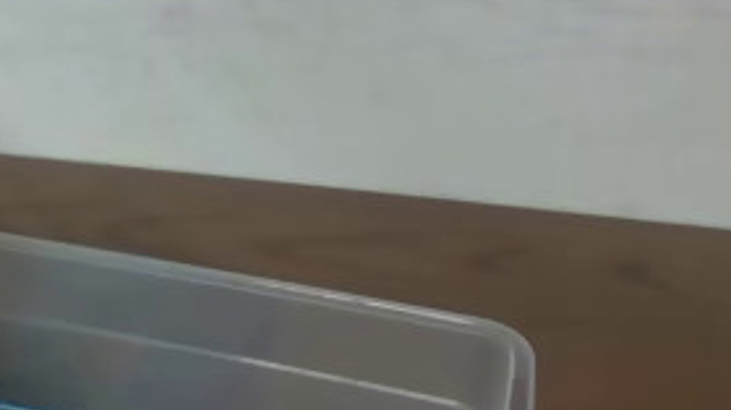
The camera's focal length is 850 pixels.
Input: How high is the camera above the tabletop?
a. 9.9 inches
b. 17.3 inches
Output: a
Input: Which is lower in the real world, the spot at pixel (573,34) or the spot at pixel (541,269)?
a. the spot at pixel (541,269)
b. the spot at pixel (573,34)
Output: a
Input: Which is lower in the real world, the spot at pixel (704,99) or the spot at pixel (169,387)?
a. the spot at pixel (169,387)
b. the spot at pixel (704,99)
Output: a
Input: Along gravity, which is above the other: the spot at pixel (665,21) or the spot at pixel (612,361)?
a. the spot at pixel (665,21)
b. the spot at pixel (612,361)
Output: a
